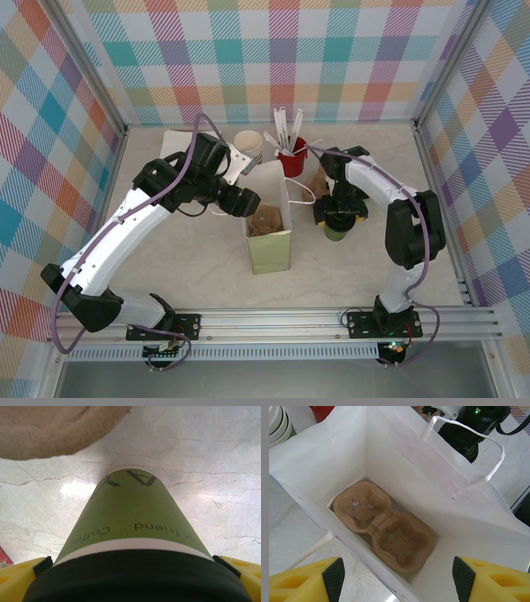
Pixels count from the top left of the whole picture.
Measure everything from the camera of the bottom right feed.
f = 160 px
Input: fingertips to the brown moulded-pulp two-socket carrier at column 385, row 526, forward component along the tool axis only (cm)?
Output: 19.6 centimeters forward.
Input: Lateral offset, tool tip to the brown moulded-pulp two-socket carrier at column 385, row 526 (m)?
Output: It's 0.023 meters to the left.
